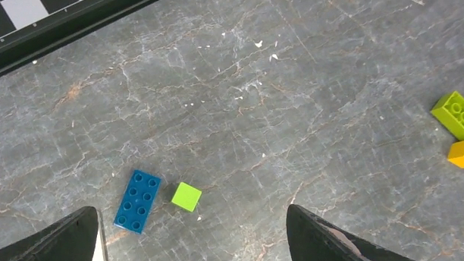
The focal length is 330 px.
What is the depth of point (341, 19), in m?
0.431
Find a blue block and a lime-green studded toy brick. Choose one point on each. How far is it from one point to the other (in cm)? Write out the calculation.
Blue block: at (141, 190), depth ≈ 35.2 cm
Lime-green studded toy brick: at (453, 111), depth ≈ 40.9 cm
Gap in the image plane ≈ 39.6 cm
Depth gap = 40.9 − 35.2 = 5.7 cm
Straight-line distance = √(gap in the image plane² + depth gap²) = √(39.6² + 5.7²) = 40.0 cm
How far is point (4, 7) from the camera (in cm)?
33.3
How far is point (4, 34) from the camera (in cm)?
32.9
